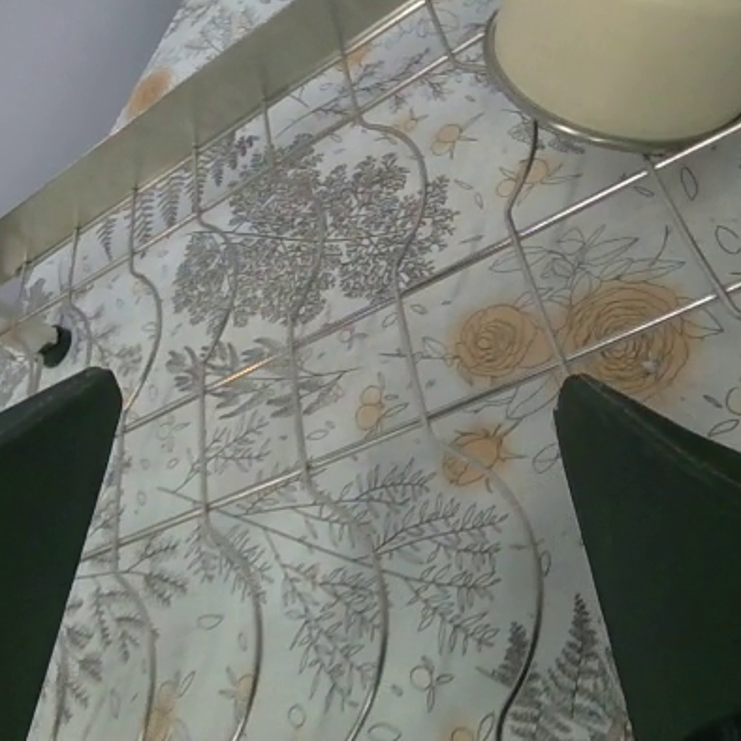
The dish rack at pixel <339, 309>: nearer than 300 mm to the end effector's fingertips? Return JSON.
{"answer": true}

